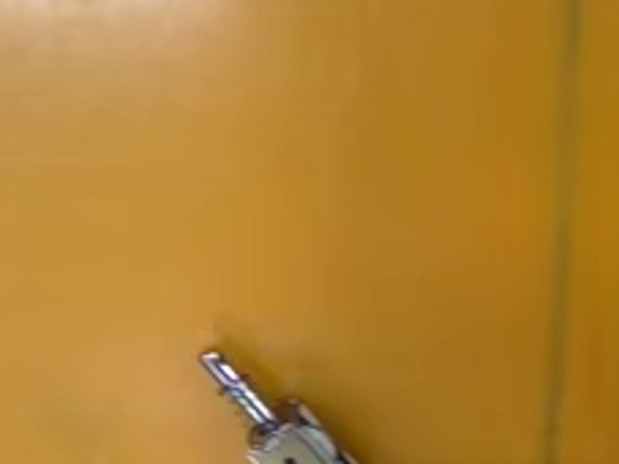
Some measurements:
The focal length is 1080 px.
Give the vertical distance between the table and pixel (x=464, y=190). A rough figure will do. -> about 0.00 metres
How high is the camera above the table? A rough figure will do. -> about 0.23 metres
